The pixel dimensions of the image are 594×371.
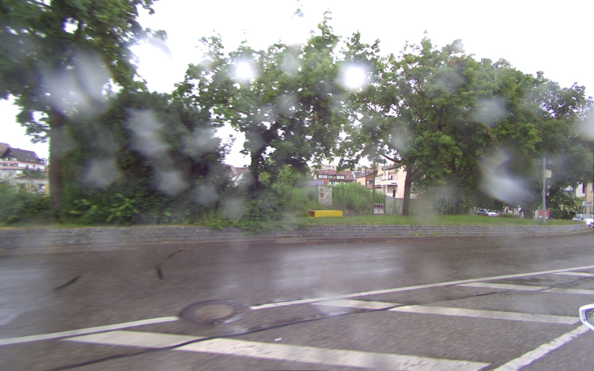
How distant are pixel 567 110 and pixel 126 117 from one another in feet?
117

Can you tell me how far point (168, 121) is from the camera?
8.10 m

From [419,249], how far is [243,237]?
4.56 meters

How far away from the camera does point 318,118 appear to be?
11090 mm

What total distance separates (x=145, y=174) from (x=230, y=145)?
252 centimetres

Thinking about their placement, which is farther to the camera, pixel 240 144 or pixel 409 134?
pixel 409 134

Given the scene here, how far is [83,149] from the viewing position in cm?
738

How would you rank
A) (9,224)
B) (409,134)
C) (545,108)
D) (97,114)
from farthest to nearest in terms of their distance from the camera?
(545,108), (409,134), (97,114), (9,224)

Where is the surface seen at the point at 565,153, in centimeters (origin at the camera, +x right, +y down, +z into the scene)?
(2138, -264, 2445)

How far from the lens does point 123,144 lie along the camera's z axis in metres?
7.63

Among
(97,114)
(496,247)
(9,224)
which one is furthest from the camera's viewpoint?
(496,247)

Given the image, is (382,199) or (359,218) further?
(382,199)

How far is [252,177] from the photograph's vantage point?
976 cm

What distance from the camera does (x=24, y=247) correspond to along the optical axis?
6103mm

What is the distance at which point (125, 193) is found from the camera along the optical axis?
782cm

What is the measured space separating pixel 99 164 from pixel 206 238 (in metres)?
3.16

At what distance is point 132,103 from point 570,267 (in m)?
10.7

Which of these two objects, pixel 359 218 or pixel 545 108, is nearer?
pixel 359 218

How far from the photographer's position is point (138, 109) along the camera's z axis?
8.14 m

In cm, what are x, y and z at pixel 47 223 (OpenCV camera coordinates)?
(-589, 80, 714)

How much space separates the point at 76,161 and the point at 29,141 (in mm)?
2040

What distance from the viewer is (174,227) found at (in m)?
7.77

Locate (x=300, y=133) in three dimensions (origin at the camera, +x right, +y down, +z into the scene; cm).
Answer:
(4, -156, 913)
